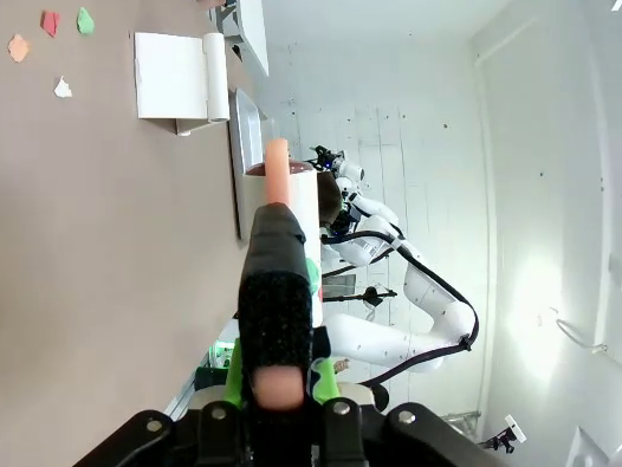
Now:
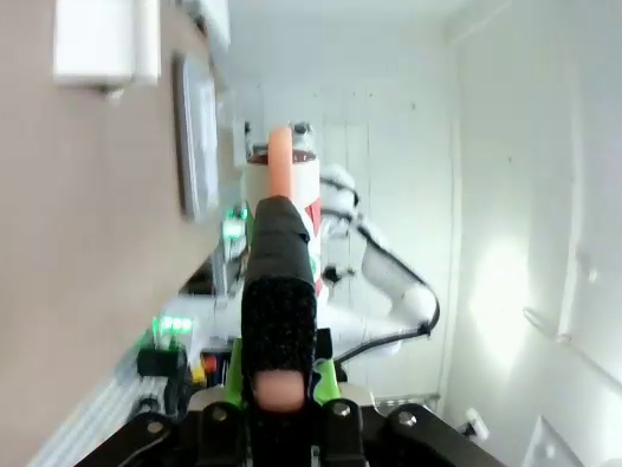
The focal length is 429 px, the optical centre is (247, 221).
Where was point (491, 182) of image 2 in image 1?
[524, 197]
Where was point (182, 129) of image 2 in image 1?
[236, 159]
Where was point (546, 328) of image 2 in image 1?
[582, 339]
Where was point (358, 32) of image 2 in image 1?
[389, 54]
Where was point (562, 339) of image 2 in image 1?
[598, 350]
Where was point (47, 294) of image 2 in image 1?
[140, 309]
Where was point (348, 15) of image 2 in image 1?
[377, 38]
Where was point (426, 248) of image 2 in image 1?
[463, 266]
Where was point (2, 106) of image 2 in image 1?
[103, 146]
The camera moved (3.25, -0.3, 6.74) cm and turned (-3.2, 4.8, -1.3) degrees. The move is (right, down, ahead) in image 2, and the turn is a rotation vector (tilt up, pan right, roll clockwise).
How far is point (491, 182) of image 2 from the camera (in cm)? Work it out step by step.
Match in image 1: (524, 197)
Lens distortion: too large to triangulate
Estimated depth ≈ 300.3 cm
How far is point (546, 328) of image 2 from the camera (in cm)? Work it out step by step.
Match in image 1: (582, 339)
Lens distortion: too large to triangulate
Estimated depth ≈ 214.2 cm
